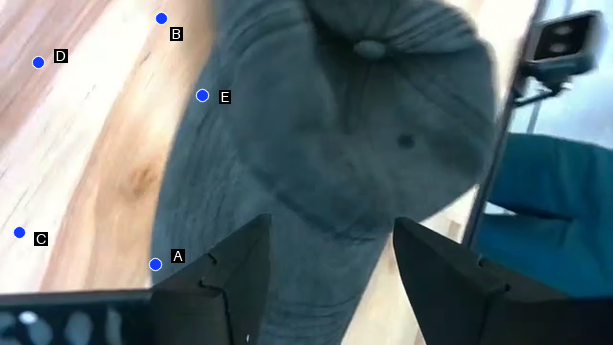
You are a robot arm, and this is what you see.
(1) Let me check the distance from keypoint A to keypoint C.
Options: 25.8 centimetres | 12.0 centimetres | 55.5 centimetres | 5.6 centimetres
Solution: 5.6 centimetres
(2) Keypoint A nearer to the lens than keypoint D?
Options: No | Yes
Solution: No
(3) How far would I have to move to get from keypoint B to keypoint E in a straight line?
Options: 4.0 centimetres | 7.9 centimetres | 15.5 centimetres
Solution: 4.0 centimetres
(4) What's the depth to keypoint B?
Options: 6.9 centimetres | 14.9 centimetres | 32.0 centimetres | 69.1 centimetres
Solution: 14.9 centimetres
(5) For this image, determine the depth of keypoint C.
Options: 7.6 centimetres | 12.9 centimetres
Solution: 12.9 centimetres
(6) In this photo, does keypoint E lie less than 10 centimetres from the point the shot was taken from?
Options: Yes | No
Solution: No
